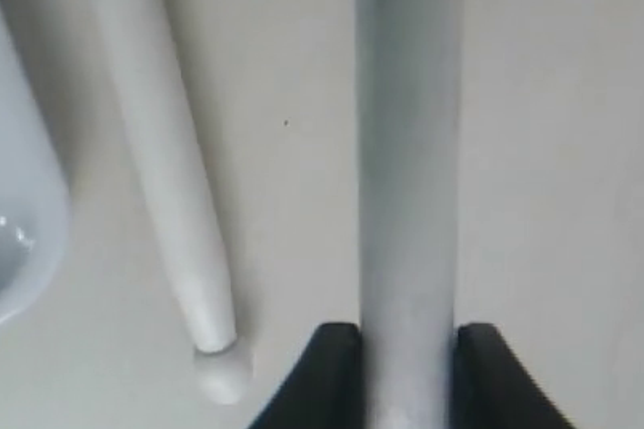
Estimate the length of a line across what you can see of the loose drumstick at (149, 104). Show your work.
Actual span: about 1.4 cm
Opposite edges: (120, 112), (186, 95)
Apparent span = sqrt((186 - 120)^2 + (112 - 95)^2) = 68 px
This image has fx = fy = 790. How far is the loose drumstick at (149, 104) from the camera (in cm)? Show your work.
Depth = focal length * actual span / apparent span = 790 * 1.4 / 68 = 16.3 cm
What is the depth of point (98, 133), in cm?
17.9
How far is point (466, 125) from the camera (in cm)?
20.2
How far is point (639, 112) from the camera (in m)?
0.21
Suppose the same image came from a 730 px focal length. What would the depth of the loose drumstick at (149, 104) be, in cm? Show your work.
Depth = focal length * actual span / apparent span = 730 * 1.4 / 68 = 15.0 cm
